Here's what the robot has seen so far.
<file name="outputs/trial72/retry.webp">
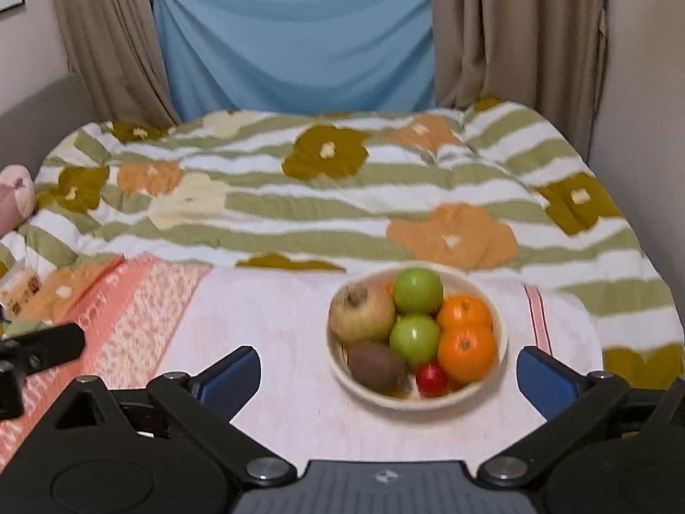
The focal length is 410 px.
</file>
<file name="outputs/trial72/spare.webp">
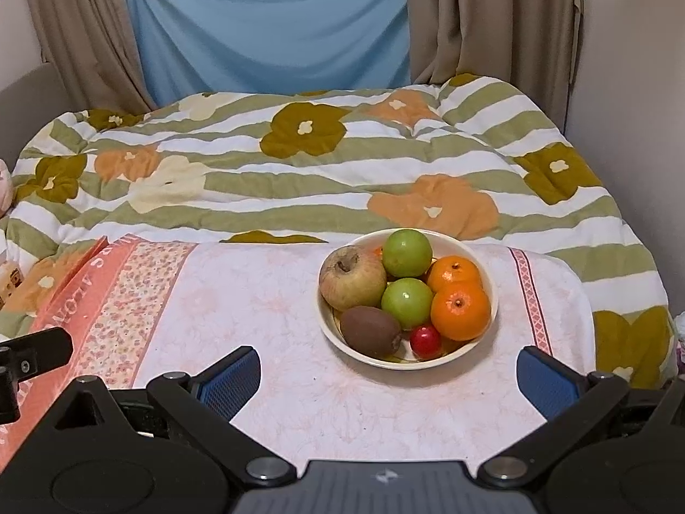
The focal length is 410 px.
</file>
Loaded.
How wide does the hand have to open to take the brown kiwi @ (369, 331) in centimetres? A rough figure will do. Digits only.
5
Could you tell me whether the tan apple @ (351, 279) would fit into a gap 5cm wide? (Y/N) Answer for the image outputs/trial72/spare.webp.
N
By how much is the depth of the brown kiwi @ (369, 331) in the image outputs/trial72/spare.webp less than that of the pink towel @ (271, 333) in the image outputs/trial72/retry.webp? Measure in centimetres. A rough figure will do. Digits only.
9
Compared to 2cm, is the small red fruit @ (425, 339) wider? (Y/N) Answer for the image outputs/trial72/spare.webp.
Y
